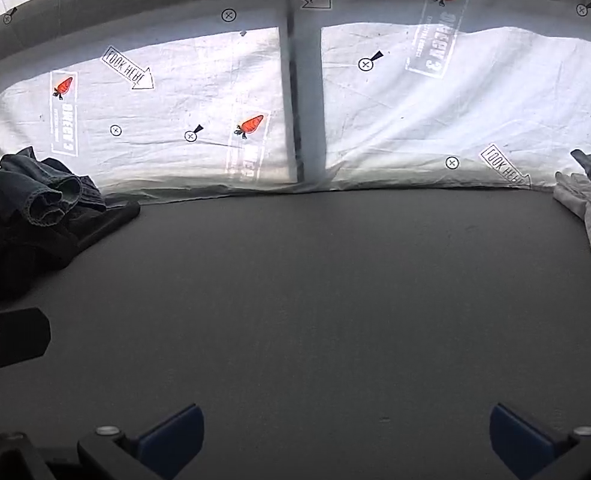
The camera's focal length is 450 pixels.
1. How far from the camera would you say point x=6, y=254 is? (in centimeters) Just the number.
71.7
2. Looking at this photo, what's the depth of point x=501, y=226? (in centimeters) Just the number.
75.7
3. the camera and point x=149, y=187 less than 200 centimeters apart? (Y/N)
Y
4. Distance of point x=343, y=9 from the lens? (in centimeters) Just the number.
77.8
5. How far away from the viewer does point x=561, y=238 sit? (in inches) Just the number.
27.8
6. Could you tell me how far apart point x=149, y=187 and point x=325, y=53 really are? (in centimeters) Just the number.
50.9
